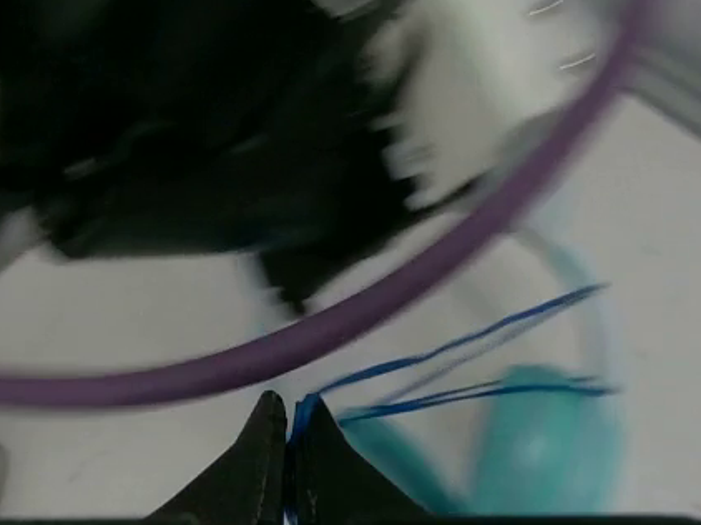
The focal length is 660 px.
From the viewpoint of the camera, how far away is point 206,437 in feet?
1.721

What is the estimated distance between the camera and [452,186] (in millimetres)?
222

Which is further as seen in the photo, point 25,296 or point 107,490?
point 25,296

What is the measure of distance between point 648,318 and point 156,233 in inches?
16.06

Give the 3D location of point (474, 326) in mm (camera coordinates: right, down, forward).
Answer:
(95, 50, 513)

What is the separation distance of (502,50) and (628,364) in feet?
1.117

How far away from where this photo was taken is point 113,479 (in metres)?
0.527

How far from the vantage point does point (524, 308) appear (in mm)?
510

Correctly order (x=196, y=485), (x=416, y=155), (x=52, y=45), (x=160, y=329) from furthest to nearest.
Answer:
(x=160, y=329)
(x=416, y=155)
(x=52, y=45)
(x=196, y=485)

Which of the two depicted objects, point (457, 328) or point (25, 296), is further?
point (25, 296)

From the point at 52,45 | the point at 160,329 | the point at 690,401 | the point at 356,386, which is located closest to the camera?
the point at 52,45

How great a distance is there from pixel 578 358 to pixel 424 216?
30.0cm

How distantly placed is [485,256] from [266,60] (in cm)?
40.9

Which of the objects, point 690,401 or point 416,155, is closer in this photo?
point 416,155

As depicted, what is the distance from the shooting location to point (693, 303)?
0.480m

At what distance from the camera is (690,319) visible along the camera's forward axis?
0.475m

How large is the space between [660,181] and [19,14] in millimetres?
492

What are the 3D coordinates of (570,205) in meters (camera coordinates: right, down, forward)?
(0.175, -0.045, 0.540)

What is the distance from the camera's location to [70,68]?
5.66 inches

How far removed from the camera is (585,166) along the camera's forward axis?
554mm

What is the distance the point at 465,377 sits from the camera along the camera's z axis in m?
0.495

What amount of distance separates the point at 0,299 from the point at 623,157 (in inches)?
23.92

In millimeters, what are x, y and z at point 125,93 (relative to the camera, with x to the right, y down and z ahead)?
(-52, -39, 151)
